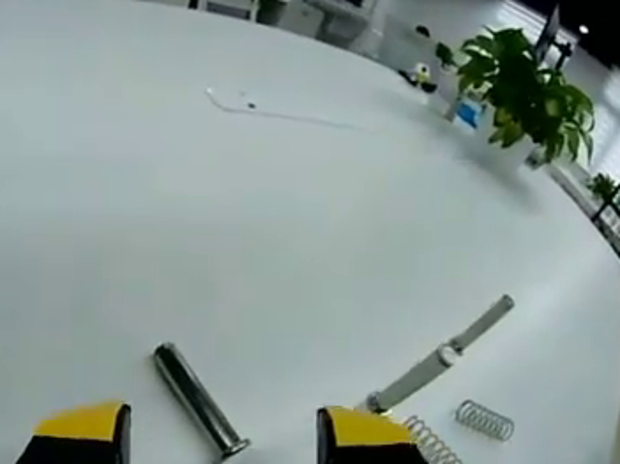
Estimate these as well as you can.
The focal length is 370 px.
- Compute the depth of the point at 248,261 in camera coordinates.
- 0.233m
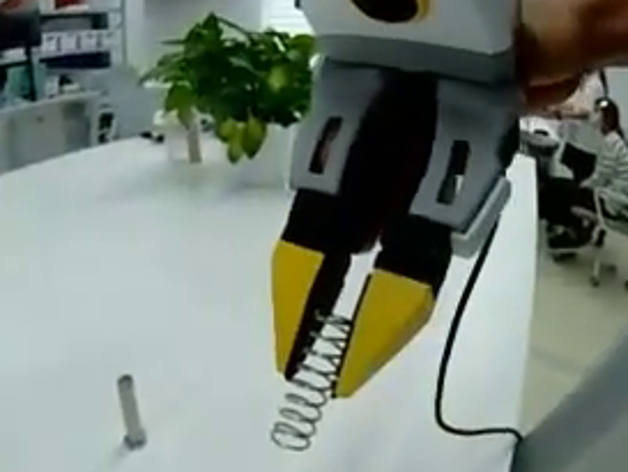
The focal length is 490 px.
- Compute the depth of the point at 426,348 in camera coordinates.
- 0.455m
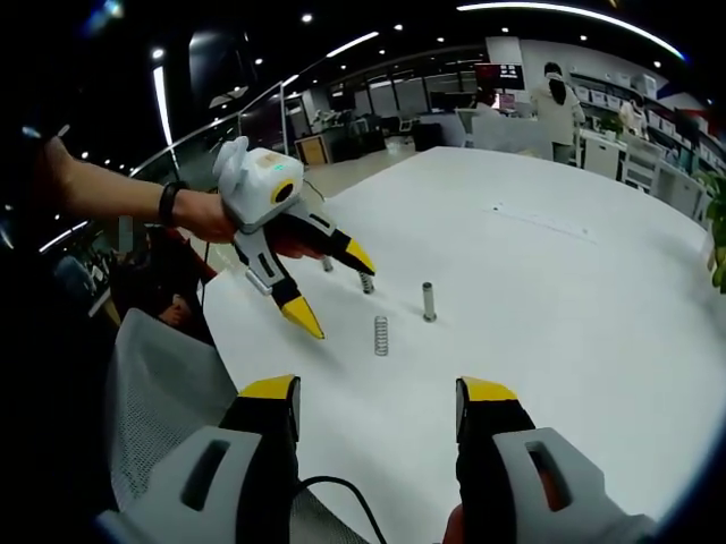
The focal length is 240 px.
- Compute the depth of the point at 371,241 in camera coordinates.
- 0.475m
